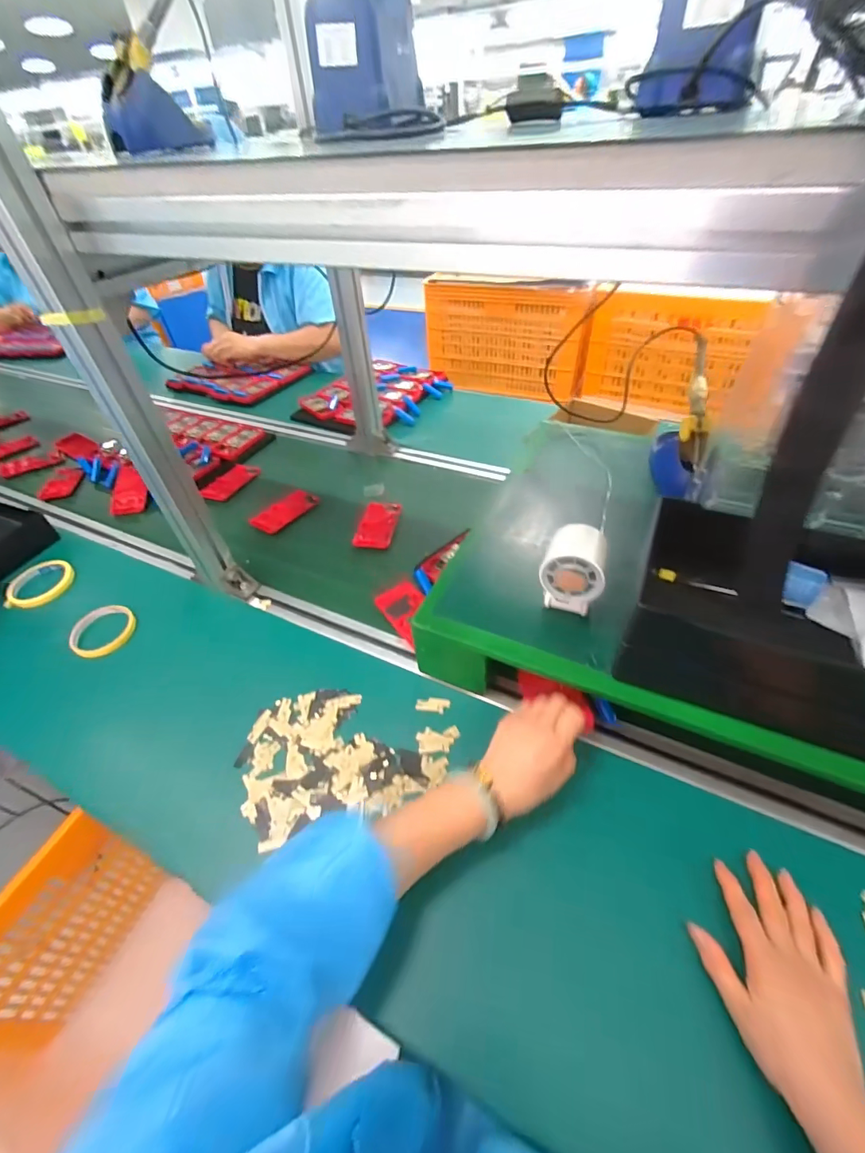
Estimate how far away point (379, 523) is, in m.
0.80
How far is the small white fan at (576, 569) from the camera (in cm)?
48.4
